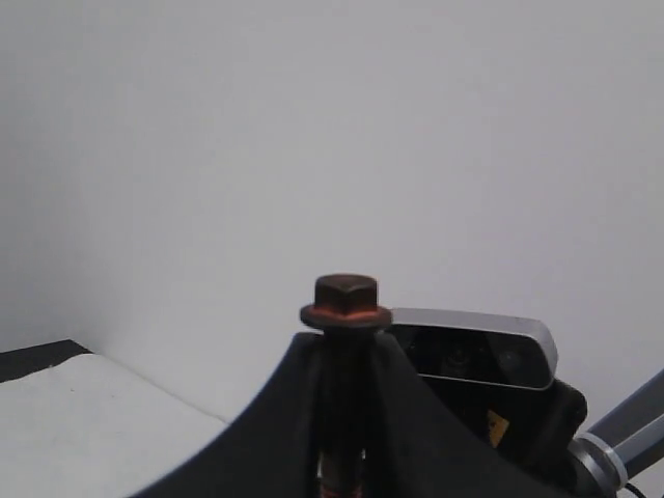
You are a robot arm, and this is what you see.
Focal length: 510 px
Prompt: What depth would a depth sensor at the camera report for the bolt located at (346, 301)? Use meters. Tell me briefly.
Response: Seen from the camera, the bolt located at (346, 301) lies at a depth of 0.108 meters.

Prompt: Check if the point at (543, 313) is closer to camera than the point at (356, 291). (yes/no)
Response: No

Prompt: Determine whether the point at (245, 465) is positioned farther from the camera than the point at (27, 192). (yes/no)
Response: No

